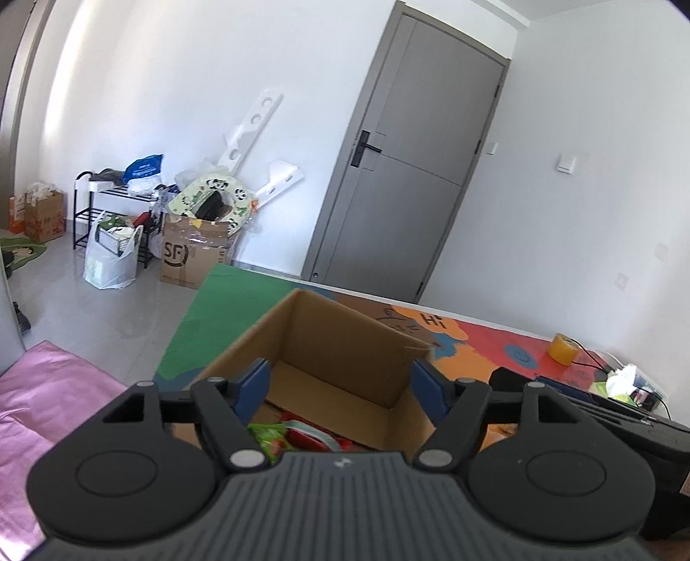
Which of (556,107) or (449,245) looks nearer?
(556,107)

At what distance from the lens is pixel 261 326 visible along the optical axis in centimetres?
25.9

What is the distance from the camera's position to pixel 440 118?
5.753ft

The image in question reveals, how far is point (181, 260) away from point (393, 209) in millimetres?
1317

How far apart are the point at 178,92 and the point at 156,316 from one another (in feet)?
4.28

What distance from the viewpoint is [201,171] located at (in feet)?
4.74

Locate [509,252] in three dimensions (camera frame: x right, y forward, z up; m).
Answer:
(0.847, 1.465, 0.181)

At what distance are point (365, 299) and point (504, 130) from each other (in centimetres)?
170.5

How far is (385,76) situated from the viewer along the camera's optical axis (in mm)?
1599

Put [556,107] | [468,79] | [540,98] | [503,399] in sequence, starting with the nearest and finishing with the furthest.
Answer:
[503,399]
[556,107]
[540,98]
[468,79]

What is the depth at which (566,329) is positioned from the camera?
1030 mm

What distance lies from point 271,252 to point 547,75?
2.02 m

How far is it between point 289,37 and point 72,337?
75.71 inches

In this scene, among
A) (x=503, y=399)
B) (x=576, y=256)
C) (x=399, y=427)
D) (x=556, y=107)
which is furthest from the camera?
(x=556, y=107)

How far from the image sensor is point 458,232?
1.98 metres

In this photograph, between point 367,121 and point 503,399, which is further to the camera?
point 367,121

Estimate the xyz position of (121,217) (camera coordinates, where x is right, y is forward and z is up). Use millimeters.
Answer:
(-1242, 1466, 397)

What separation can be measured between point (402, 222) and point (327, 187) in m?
0.54

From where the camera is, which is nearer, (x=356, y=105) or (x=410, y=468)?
(x=410, y=468)

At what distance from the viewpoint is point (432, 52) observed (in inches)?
60.70

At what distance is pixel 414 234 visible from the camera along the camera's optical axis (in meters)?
2.09

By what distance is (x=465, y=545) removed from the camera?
0.117ft

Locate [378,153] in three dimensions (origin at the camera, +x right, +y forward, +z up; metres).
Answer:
(0.217, 1.816, 0.814)
